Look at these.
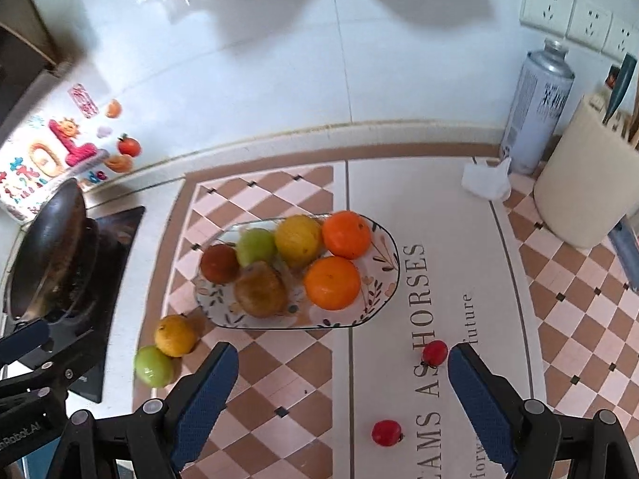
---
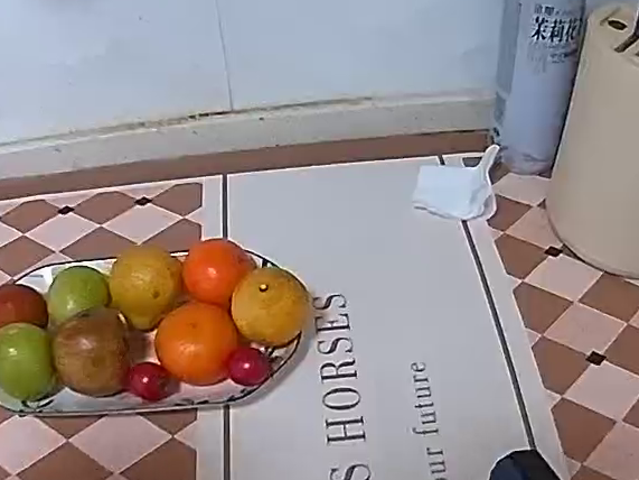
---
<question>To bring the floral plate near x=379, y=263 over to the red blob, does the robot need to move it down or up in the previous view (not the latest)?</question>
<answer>down</answer>
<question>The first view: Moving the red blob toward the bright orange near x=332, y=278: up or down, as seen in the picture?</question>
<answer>up</answer>
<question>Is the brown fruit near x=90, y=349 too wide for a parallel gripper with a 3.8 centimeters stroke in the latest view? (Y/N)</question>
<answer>Y</answer>
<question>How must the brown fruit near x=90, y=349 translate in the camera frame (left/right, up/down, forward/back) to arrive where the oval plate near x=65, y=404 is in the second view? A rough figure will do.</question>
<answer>3 centimeters left, then 5 centimeters down, then 3 centimeters forward</answer>
